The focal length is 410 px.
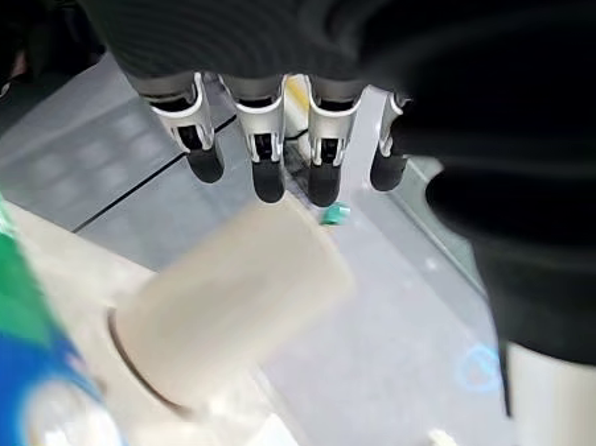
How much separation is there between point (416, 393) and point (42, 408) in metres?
0.523

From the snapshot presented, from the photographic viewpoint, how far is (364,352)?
55.6 cm

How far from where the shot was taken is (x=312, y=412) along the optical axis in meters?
0.533

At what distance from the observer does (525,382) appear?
0.073m

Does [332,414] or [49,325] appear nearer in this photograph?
[49,325]

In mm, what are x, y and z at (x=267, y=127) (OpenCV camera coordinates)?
(-11, -35, 158)

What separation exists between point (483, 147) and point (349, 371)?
0.538 m

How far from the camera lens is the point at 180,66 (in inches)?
3.64

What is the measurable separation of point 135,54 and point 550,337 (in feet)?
0.309

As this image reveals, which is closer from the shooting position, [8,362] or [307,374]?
[8,362]

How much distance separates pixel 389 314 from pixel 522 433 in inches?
19.97

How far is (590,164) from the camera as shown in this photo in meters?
0.051

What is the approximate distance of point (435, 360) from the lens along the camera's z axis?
55.6cm

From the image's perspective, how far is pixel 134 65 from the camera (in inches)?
3.72

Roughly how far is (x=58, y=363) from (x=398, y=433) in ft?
1.672

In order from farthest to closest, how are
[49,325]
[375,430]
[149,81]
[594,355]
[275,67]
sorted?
[375,430] > [49,325] > [149,81] > [275,67] > [594,355]

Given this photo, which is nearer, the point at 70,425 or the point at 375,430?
the point at 70,425

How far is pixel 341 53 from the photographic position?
0.248 ft

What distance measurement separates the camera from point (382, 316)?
1.875ft

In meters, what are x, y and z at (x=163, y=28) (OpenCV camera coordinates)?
(-0.024, -0.035, 0.079)

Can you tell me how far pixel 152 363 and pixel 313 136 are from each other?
0.160 metres

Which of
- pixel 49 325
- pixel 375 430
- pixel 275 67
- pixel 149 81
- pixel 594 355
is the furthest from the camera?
pixel 375 430

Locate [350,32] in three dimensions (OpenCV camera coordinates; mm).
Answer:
(8, -29, 65)
